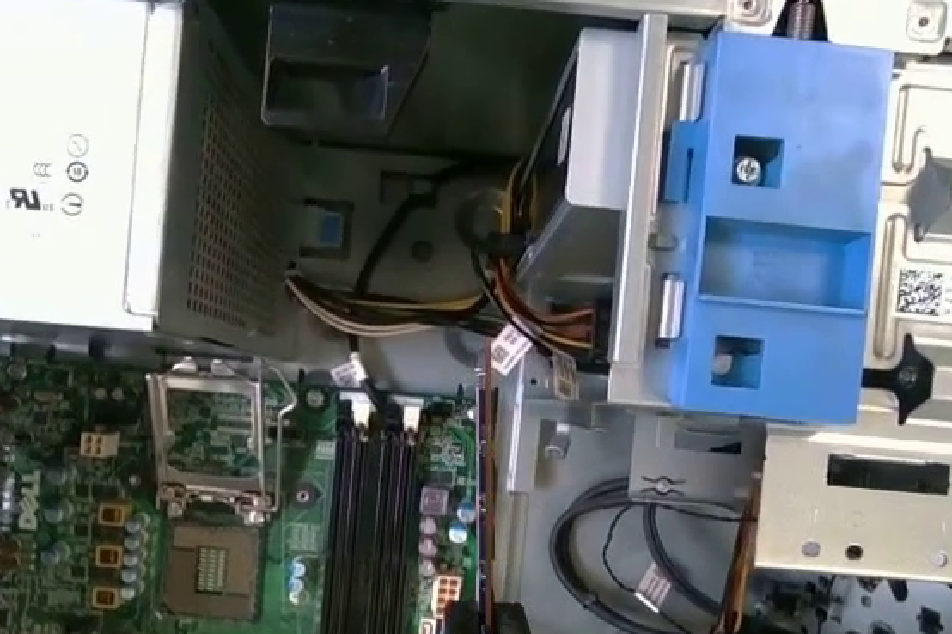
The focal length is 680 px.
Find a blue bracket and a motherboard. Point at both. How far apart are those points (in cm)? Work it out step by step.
Blue bracket: pixel (775, 169), depth ≈ 14.8 cm
Motherboard: pixel (141, 603), depth ≈ 30.2 cm
Offset across the image ≈ 25.0 cm
Depth offset = 30.2 - 14.8 = 15.4 cm
Straight-line distance = sqrt(offset across the image^2 + depth offset^2) = sqrt(25.0^2 + 15.4^2) = 29.4 cm
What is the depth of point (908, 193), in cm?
15.7
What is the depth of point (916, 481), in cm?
15.7
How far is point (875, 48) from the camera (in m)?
0.15
